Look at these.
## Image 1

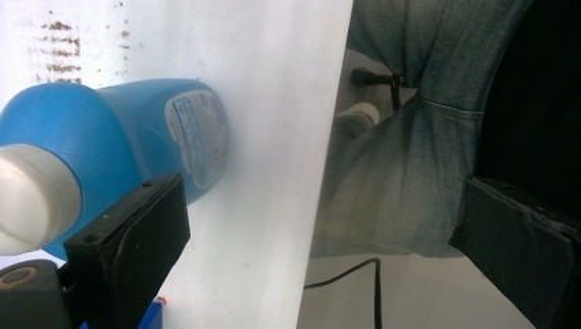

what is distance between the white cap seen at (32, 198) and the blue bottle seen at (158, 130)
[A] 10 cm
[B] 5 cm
B
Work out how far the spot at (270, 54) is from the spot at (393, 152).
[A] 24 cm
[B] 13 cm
A
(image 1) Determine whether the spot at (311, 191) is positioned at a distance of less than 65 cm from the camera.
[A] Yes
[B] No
A
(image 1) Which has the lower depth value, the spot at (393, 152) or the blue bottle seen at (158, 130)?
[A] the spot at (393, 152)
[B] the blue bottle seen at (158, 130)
B
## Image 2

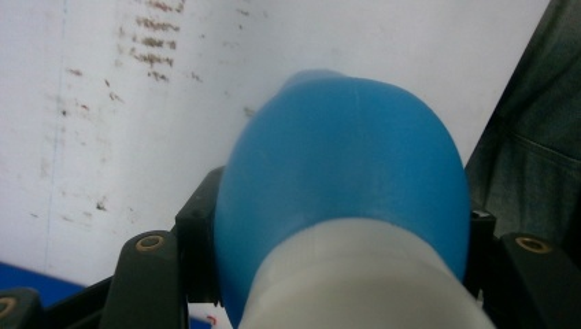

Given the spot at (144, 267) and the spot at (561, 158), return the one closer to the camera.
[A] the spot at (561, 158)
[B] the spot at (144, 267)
B
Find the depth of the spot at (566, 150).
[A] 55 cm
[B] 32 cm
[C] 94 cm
B
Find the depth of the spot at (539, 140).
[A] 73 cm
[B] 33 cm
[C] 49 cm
B
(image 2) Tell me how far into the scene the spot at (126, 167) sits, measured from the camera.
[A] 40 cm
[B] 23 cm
B
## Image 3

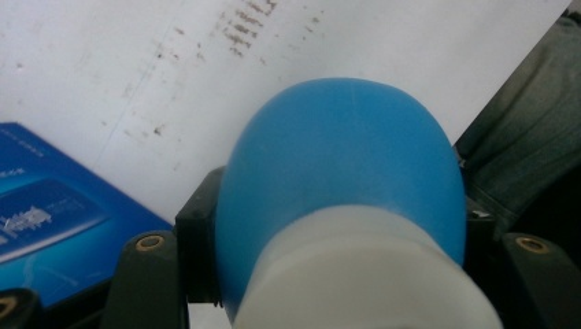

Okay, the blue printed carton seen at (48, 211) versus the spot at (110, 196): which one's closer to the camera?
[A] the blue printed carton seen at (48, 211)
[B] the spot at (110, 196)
A
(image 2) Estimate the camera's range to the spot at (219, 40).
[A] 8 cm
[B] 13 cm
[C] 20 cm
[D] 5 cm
C
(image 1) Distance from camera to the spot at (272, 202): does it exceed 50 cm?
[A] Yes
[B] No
B
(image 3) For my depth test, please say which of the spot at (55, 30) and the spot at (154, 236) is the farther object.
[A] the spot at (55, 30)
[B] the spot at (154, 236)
A
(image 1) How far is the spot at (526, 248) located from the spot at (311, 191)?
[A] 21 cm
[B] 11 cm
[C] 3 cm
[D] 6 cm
A
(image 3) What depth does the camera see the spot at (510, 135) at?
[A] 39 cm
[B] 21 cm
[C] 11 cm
A
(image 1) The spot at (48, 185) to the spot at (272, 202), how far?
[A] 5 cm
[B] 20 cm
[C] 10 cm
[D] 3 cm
B
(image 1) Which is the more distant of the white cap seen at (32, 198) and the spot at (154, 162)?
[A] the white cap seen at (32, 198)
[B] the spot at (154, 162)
B
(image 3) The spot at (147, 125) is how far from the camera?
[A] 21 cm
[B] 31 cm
B
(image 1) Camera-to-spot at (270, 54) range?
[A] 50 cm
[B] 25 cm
B
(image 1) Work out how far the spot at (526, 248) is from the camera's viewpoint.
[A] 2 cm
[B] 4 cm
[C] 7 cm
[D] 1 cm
C
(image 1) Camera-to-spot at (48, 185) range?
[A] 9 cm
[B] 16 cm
A
